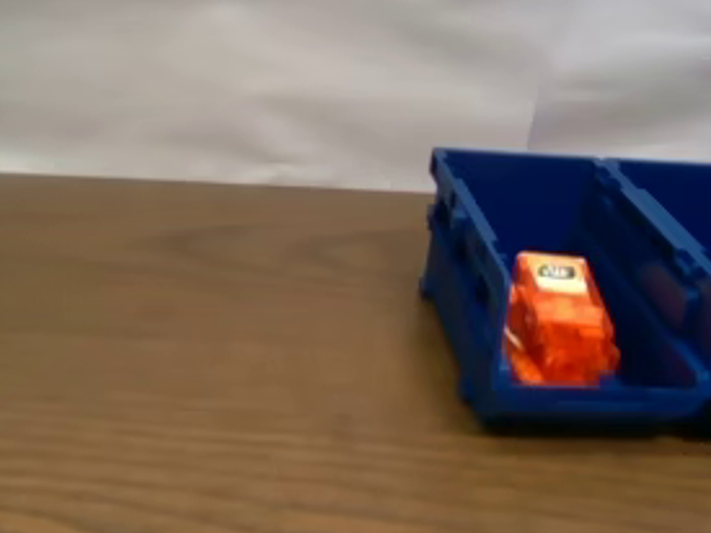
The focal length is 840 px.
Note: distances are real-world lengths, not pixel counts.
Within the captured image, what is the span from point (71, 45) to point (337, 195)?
22.0 cm

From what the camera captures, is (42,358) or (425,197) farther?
(425,197)

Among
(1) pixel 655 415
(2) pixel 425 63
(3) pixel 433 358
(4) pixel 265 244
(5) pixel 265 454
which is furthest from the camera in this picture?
(2) pixel 425 63

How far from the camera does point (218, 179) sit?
24.90 inches

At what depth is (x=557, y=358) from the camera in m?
0.411

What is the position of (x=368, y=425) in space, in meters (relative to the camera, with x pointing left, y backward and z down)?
(-0.005, -0.403, 0.076)

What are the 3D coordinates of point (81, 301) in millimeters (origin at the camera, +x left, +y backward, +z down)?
(158, -467, 20)

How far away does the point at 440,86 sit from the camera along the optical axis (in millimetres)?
616

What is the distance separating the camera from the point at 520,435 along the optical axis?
41.1 cm

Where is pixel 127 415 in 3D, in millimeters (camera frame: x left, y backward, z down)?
(108, -387, 71)

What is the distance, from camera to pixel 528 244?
1.715 ft

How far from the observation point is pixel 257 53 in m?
0.589

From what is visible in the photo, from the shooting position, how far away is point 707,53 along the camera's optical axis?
0.626m

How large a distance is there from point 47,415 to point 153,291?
12.3 centimetres

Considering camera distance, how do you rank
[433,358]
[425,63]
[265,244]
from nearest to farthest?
[433,358] → [265,244] → [425,63]

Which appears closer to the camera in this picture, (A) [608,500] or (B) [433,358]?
(A) [608,500]

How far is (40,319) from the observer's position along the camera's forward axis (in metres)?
0.446

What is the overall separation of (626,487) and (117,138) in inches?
16.42

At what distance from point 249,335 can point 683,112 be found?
0.381 meters

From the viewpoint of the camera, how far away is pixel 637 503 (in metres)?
0.378

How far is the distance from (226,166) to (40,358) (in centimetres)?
25.4

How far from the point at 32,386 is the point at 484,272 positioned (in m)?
0.224

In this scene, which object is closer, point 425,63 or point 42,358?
point 42,358
